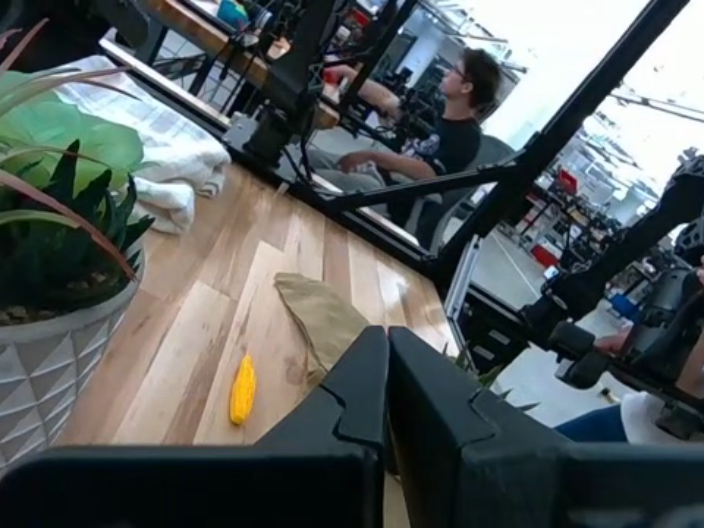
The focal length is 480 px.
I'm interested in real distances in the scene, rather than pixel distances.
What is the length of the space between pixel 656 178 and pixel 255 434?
4436 mm

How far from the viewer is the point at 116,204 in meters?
0.164

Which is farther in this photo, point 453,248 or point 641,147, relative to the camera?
point 641,147

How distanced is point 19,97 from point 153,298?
272 millimetres

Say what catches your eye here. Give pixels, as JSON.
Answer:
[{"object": "person sits", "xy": [443, 132]}]

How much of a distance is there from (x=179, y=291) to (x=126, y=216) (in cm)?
25.5

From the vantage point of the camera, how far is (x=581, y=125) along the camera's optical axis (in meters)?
0.726

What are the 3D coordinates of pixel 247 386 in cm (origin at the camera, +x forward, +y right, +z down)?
(35.5, -7.9, 9.2)

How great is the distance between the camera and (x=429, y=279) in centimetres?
82.6

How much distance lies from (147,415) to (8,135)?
208 millimetres

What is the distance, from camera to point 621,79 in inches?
27.35

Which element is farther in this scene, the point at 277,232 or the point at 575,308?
the point at 575,308

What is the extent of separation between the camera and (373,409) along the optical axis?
0.067 m

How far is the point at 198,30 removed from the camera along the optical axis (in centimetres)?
152.0

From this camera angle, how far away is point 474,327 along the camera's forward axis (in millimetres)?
885

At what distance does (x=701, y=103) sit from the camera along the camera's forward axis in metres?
3.529

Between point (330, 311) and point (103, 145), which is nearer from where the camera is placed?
point (103, 145)

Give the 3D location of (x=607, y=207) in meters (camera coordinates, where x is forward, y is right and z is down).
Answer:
(4.032, 2.177, -0.480)
